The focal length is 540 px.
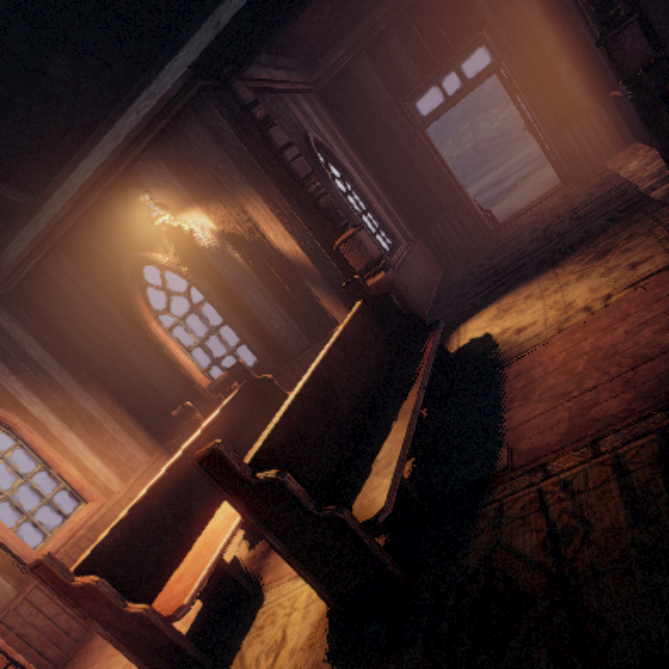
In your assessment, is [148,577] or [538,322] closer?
[148,577]

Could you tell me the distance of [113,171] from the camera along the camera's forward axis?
267 inches

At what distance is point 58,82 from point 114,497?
16.0ft

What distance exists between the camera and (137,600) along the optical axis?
3927mm

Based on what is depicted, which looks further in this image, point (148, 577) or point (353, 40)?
point (353, 40)

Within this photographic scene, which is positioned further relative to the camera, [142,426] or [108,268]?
[142,426]

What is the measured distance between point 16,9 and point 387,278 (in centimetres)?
432

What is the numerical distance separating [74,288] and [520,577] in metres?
6.99

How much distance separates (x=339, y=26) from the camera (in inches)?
361

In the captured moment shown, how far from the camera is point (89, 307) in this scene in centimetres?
773

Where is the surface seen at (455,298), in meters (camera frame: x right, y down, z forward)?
(1.78, -0.50, 7.80)

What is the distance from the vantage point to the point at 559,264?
19.1 ft

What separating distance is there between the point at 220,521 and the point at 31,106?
4937 mm

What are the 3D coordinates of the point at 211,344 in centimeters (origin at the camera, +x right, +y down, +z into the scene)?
(-710, 74, 3344)

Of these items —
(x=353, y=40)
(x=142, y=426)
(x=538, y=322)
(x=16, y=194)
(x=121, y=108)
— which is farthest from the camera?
(x=353, y=40)

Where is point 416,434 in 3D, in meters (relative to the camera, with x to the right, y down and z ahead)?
(0.66, 0.80, 4.19)

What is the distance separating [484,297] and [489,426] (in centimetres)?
312

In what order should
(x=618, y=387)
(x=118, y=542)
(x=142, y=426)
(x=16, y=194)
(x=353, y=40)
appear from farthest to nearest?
(x=353, y=40) > (x=142, y=426) > (x=16, y=194) > (x=118, y=542) > (x=618, y=387)

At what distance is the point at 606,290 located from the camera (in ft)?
14.5

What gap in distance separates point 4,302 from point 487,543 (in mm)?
7372

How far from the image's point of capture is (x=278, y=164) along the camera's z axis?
22.2 ft

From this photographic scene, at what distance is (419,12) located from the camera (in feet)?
28.8

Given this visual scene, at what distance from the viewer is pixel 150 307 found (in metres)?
7.46
